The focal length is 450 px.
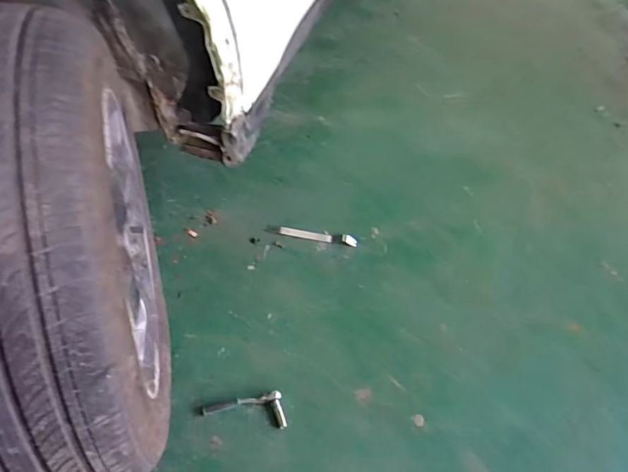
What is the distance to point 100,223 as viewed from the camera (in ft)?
1.387

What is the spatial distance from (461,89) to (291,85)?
0.592m

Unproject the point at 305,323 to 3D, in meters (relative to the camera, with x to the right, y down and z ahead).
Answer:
(-0.019, 0.191, 0.986)

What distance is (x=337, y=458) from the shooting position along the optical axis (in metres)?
0.811

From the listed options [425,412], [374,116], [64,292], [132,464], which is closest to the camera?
[64,292]

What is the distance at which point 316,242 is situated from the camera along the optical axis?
1143mm

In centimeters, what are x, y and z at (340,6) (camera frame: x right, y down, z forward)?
(10.8, -93.4, 184.9)

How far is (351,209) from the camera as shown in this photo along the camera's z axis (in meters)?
1.205

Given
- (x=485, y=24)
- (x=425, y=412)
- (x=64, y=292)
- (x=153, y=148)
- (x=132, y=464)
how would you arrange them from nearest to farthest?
(x=64, y=292) < (x=132, y=464) < (x=425, y=412) < (x=153, y=148) < (x=485, y=24)

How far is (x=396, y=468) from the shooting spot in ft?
2.621

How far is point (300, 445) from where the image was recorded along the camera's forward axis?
32.71 inches

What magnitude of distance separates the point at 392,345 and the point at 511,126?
79.6cm

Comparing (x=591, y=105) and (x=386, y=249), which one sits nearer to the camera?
(x=386, y=249)

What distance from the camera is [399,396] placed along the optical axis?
0.888m

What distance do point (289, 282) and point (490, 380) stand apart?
1.595ft

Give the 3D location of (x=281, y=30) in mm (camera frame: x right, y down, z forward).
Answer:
(-75, -478, 1057)

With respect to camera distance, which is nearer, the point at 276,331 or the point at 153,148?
the point at 276,331

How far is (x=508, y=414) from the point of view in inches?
36.01

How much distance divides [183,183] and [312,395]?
68.2cm

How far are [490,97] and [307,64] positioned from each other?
2.152 feet

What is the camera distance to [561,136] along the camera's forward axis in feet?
4.381

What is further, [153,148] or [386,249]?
[153,148]

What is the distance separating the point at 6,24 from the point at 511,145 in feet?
3.801
